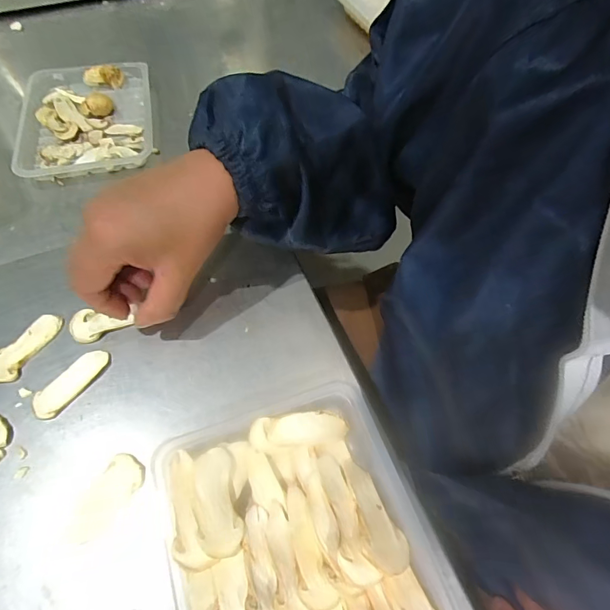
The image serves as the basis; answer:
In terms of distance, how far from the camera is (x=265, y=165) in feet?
0.826

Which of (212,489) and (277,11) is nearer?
(212,489)

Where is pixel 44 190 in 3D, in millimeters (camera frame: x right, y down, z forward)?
(-266, -116, 395)

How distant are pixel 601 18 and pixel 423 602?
28.8cm

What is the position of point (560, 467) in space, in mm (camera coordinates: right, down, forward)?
(119, 76, 179)

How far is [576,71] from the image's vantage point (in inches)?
6.37

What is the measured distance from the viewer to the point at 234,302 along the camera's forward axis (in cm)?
33.3

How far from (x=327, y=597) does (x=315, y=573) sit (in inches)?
0.49

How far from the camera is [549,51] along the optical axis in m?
0.164

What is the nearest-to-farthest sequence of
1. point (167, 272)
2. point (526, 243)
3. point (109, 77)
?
1. point (526, 243)
2. point (167, 272)
3. point (109, 77)

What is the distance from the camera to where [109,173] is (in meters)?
0.404

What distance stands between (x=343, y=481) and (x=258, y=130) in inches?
9.08

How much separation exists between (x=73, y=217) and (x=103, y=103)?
0.500ft

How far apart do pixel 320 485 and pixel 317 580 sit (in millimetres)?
51

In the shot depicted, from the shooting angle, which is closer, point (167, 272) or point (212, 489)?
point (212, 489)

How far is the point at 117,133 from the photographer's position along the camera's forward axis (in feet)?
1.400

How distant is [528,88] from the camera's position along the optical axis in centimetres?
17.2

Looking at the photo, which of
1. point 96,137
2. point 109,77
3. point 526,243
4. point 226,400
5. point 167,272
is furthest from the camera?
point 109,77

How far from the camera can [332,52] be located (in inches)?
22.12

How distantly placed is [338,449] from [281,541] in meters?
0.066

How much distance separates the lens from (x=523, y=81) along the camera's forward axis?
17.2cm

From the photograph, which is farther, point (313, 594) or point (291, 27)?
point (291, 27)

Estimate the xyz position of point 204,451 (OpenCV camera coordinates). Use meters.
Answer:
(-0.066, 0.097, 0.255)
